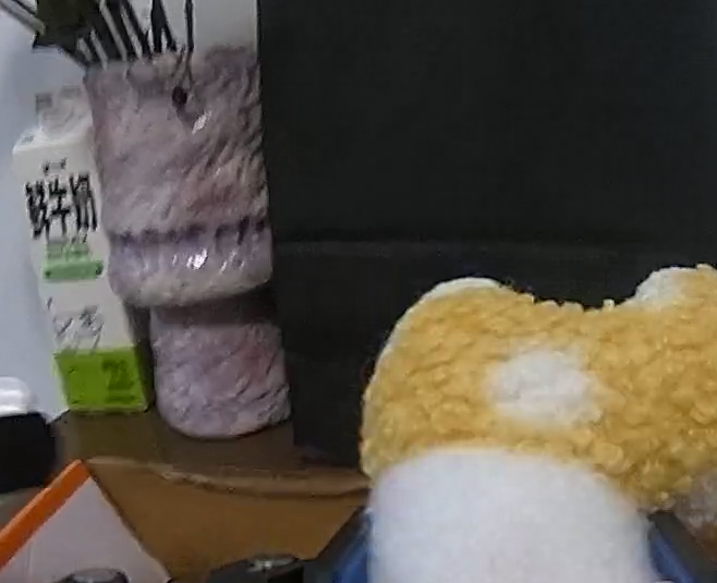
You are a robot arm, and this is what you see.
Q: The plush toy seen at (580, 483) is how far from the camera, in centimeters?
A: about 11.6 cm
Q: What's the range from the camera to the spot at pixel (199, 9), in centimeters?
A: about 55.0 cm
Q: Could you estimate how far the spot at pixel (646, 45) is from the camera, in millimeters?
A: about 326 mm
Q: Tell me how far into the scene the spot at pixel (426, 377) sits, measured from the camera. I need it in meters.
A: about 0.133 m
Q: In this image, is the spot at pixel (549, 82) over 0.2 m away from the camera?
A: yes
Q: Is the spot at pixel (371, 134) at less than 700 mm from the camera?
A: yes
